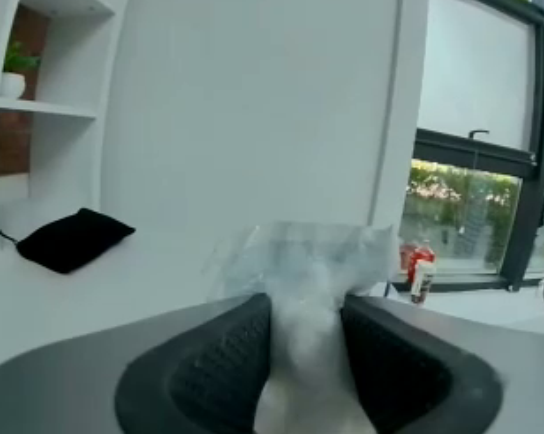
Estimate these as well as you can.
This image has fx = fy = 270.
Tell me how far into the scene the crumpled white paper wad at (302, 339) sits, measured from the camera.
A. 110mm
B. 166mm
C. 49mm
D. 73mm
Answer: A
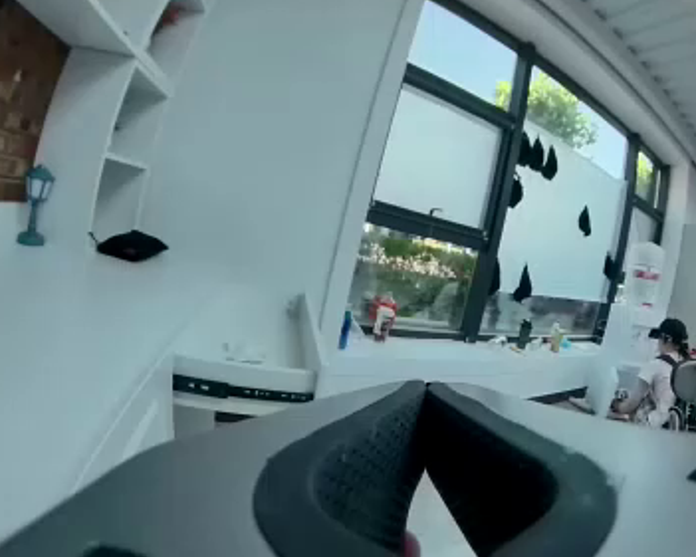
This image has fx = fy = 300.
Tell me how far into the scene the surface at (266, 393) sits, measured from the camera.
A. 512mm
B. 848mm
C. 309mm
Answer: A
